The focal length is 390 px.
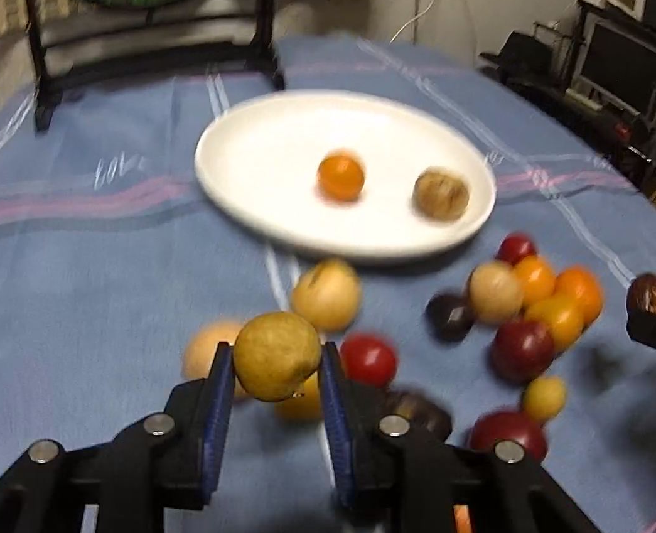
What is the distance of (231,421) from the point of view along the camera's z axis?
0.576 ft

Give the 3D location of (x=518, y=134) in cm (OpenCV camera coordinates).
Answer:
(26.5, -17.5, 46.1)

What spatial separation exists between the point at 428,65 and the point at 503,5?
1004 millimetres

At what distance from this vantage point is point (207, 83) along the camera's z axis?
496 mm

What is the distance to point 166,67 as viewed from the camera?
1.539 ft

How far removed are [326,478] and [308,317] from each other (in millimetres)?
86

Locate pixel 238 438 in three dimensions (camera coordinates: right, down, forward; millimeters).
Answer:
(-41, 83, 170)

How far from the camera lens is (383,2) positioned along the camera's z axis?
1069 millimetres

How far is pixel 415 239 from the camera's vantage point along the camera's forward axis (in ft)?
0.937

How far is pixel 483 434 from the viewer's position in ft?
0.513

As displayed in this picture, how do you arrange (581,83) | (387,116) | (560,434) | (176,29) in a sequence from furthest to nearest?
(581,83) > (176,29) > (387,116) > (560,434)

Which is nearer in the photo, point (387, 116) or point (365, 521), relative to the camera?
point (365, 521)

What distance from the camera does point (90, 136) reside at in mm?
356

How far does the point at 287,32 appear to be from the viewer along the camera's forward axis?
1064 mm

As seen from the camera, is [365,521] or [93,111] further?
[93,111]

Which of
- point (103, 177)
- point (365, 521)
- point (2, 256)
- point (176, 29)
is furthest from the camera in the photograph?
point (176, 29)

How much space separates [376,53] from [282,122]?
0.382 m

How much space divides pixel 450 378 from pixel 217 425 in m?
0.160

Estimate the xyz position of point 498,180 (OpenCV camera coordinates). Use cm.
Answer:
(18.0, -8.7, 36.9)

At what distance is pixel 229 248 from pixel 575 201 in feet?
1.206

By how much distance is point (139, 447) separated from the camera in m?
0.066

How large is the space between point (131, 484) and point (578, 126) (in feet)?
4.392

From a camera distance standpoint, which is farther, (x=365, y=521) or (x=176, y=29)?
(x=176, y=29)
